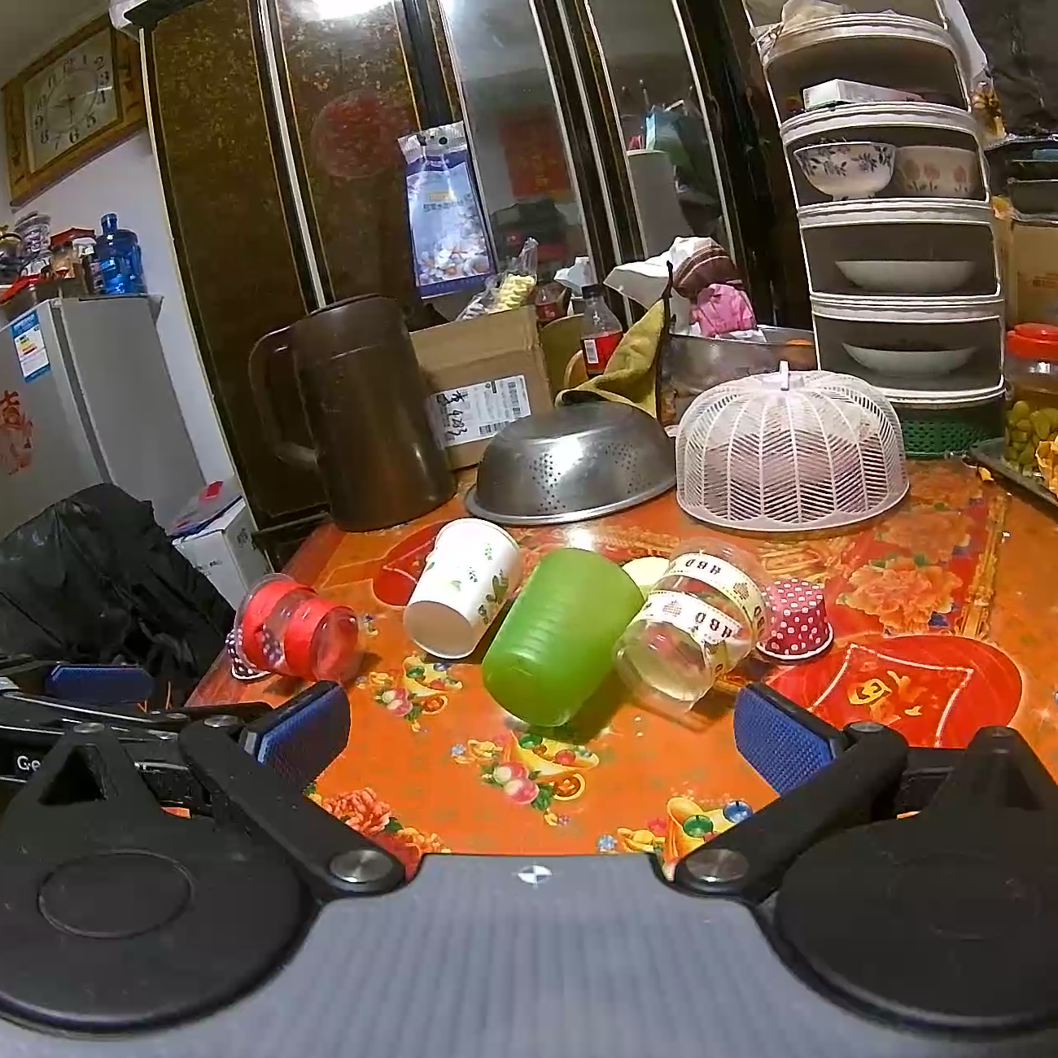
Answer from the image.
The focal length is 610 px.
Q: quick check: the green plastic cup at (553, 648) or the metal colander at (580, 461) closer to cam?
Options: the green plastic cup | the metal colander
A: the green plastic cup
Q: Edge to edge, how wide is the green plastic cup at (553, 648)?
Options: 0.06 m | 0.12 m
A: 0.06 m
Q: Is it the white paper cup at (467, 582) or the brown jug at (377, 456) that's farther from the camera?
Options: the brown jug | the white paper cup
A: the brown jug
Q: The length of the green plastic cup at (553, 648) is what?
Options: 0.19 m | 0.10 m | 0.36 m
A: 0.10 m
Q: I'd like the distance from the camera to the tiered dish rack at (946, 413).
Options: 0.28 m | 0.51 m
A: 0.51 m
